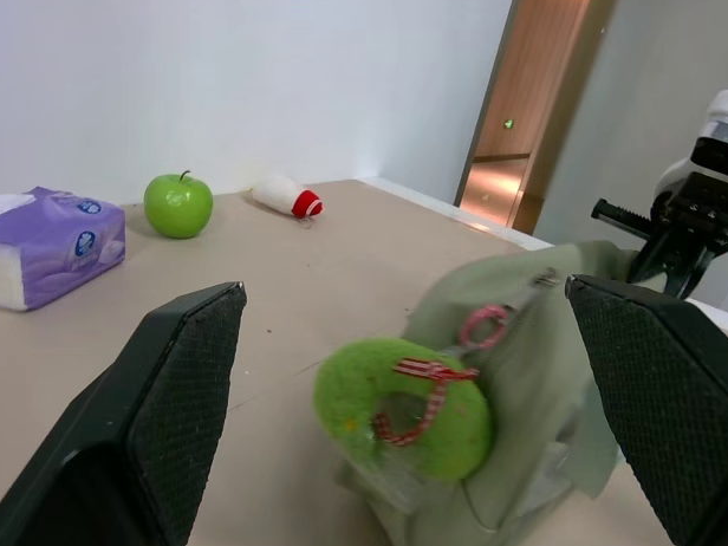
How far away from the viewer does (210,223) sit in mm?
610

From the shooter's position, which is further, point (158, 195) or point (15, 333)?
point (158, 195)

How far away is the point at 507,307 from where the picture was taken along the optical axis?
206 mm

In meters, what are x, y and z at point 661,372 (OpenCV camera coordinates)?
(0.047, 0.016, 0.072)

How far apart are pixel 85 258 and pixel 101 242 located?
2.2 centimetres

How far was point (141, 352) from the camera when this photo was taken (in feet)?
0.232

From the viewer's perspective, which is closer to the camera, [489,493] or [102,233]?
[489,493]

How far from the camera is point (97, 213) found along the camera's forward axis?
429 mm

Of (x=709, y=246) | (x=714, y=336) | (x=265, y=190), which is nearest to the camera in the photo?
(x=714, y=336)

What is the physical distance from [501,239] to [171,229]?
539mm

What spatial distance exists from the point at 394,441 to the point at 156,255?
1.287ft

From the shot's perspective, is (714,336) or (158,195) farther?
(158,195)

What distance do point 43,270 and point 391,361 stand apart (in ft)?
1.061

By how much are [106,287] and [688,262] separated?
1.533 ft

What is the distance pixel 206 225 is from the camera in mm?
569

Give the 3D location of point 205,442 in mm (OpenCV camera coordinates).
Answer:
(-27, 29, 79)

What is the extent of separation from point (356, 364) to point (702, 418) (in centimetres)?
15.0

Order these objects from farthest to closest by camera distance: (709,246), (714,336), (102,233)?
(102,233) → (709,246) → (714,336)

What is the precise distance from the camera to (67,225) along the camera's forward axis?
1.312 ft

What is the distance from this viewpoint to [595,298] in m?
0.093

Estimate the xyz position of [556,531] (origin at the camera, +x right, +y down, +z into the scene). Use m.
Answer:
(0.116, 0.156, 0.277)

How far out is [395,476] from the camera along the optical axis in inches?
8.10

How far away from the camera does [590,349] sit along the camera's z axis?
0.094 m
